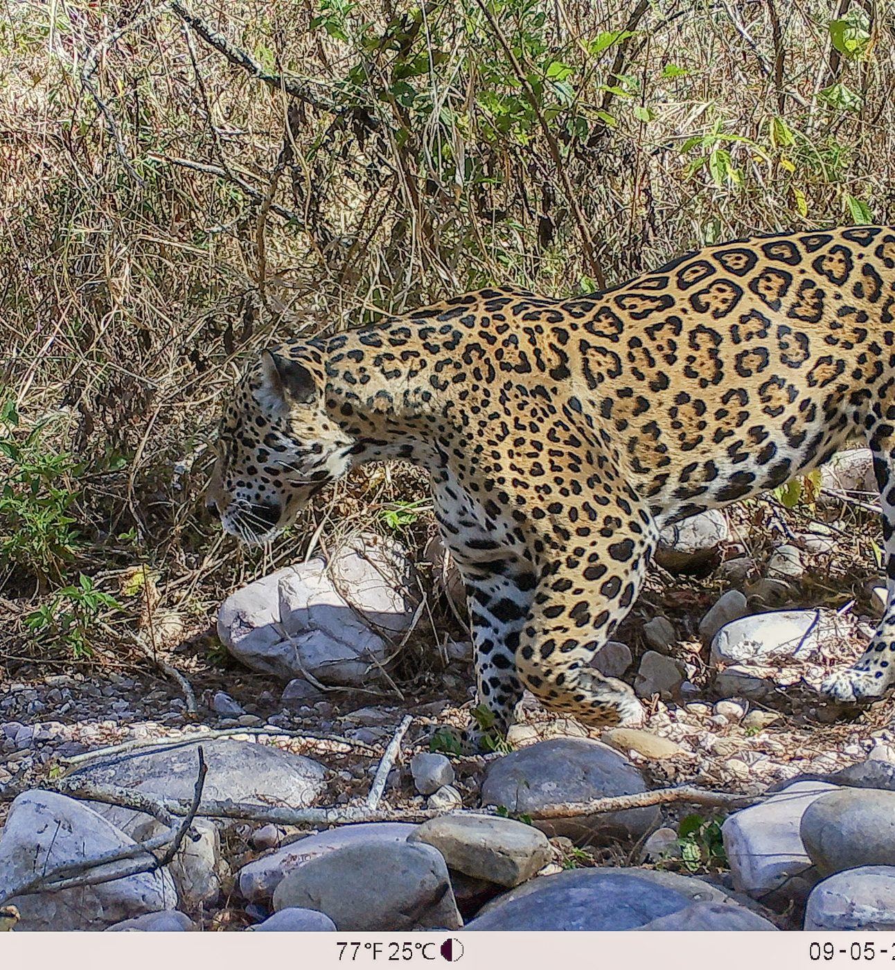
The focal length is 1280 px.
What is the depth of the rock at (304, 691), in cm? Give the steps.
Edge pixels: (281, 695), (323, 695)
Actual size ≈ 17.9 cm
Size in the image = 323 - 281 = 42 px
Depth = focal length · actual size / size in the image = 1280 · 17.9 / 42 = 545.5 cm
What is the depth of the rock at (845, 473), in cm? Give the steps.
Edge pixels: (820, 471), (873, 471)
Actual size ≈ 24.9 cm
Size in the image = 873 - 820 = 53 px
Depth = focal length · actual size / size in the image = 1280 · 24.9 / 53 = 601.4 cm
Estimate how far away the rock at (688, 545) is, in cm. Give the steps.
Edge pixels: (654, 559), (729, 528)
Actual size ≈ 36.3 cm
Size in the image = √((729 - 654)² + (559 - 528)²) = 81 px
Depth = focal length · actual size / size in the image = 1280 · 36.3 / 81 = 573.6 cm
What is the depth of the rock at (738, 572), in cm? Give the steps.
Edge pixels: (715, 572), (754, 571)
Actual size ≈ 17.3 cm
Size in the image = √((754 - 715)² + (572 - 571)²) = 39 px
Depth = focal length · actual size / size in the image = 1280 · 17.3 / 39 = 567.8 cm
